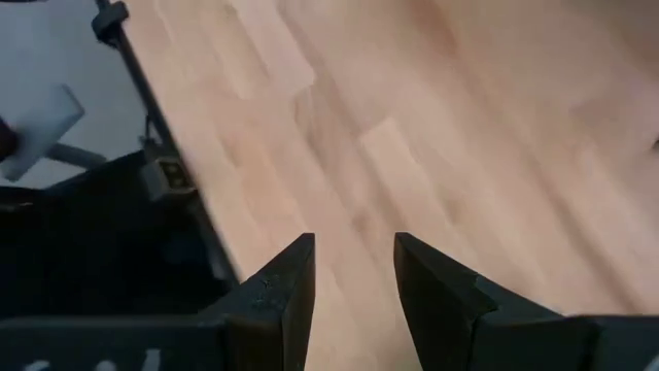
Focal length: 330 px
Question: What depth would a depth sensor at the camera report for pixel (30, 169)? Measure in centimeters. Digits only.
Answer: 74.5

Question: I need to know which of pixel (358, 162) and pixel (169, 132) is farther from the camera.
Answer: pixel (169, 132)

Question: How far from the camera would you say pixel (230, 225) is? Measure in centimeters. Digits only.
Answer: 40.0

